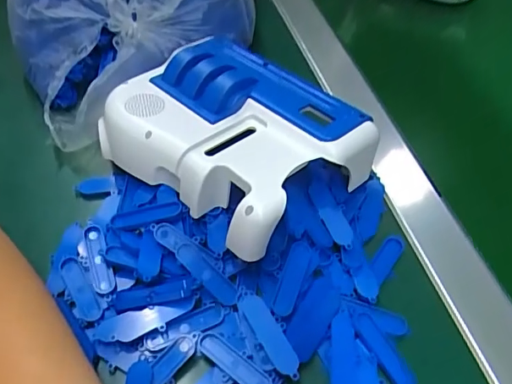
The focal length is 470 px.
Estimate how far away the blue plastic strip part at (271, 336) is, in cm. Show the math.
Opposite edges: (244, 294), (297, 379)
True size: about 6.1 cm
Apparent size = sqrt((297 - 244)^2 + (379 - 294)^2) = 100 px
Depth = focal length * true size / apparent size = 470 * 6.1 / 100 = 28.7 cm
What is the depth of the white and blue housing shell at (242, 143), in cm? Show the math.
Opposite edges: (172, 52), (354, 188)
True size: about 16.4 cm
Apparent size = sqrt((354 - 172)^2 + (188 - 52)^2) = 227 px
Depth = focal length * true size / apparent size = 470 * 16.4 / 227 = 34.0 cm
